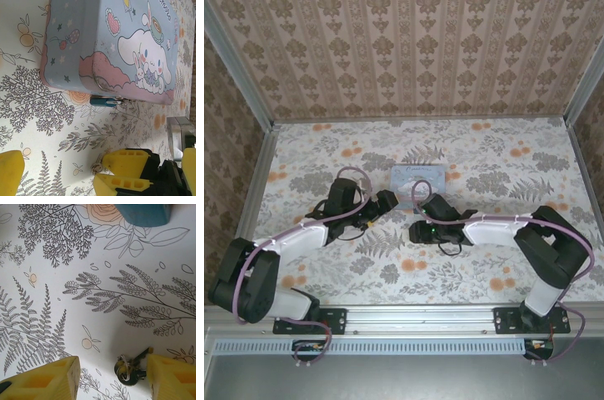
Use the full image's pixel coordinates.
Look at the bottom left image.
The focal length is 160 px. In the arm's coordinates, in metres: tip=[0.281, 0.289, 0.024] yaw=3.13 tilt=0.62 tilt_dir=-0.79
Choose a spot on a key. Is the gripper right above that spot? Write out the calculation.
Key: at (129, 367)
Where the gripper would land: (121, 356)
Gap right in the picture ~ 0.006 m
Gap up in the picture ~ -0.006 m
Picture right, in the arm's axes = (cos(yaw), sin(yaw)) = (cos(3.13), sin(3.13)) = (-1.000, 0.012)
Picture up, in the arm's axes = (-sin(yaw), cos(yaw)) = (-0.012, -1.000)
Move = gap right * picture right + gap up * picture up = 0.006 * (-1.000, 0.012) + (-0.006) * (-0.012, -1.000) = (-0.006, 0.006) m
Target = tip + move = (0.281, 0.289) + (-0.006, 0.006) = (0.275, 0.295) m
Distance to move = sqrt((-0.006)**2 + 0.006**2) = 0.008 m
Lined up (within 0.02 m)? 0.008 < 0.02, so yes
